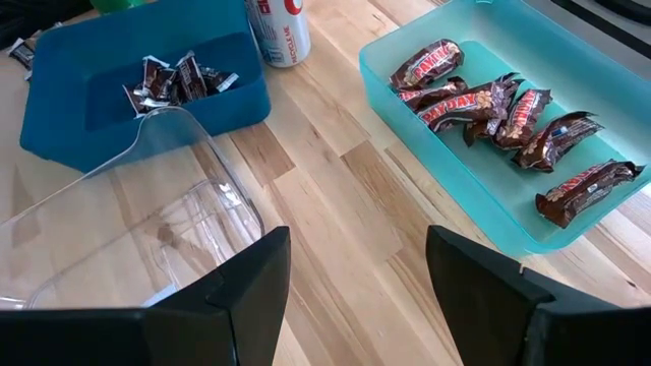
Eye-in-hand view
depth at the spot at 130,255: 0.334 meters
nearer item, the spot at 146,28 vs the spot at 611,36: the spot at 146,28
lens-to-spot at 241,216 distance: 0.342 meters
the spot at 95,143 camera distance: 0.340 meters
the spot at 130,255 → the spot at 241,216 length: 0.119 meters
